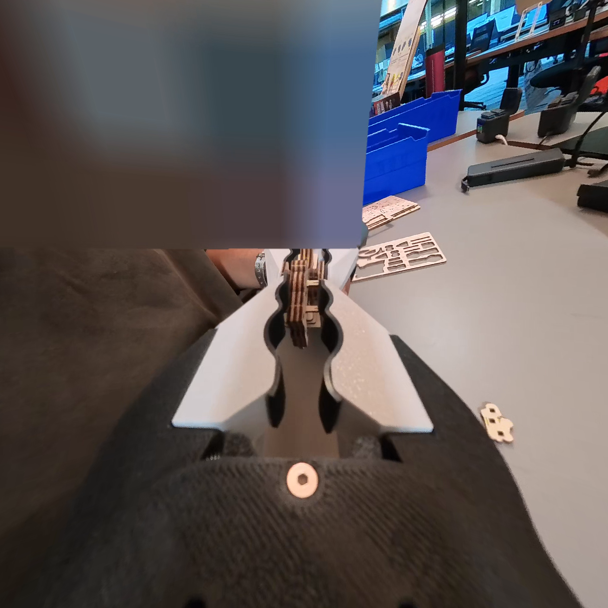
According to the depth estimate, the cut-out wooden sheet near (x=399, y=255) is 0.38m from the camera.
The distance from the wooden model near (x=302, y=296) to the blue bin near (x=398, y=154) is 0.51m.
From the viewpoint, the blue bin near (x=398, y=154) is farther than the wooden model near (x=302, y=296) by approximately 0.37m.
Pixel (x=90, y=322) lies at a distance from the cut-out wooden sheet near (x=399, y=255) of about 0.37m.
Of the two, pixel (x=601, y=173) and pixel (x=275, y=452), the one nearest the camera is pixel (x=275, y=452).
